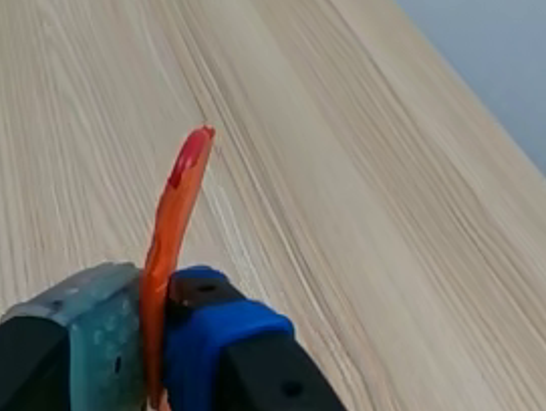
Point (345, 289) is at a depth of 40.4 centimeters.
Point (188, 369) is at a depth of 10.9 centimeters.
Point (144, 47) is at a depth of 52.7 centimeters.
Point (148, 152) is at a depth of 44.4 centimeters.
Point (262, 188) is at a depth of 44.8 centimeters.
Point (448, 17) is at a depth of 72.7 centimeters.
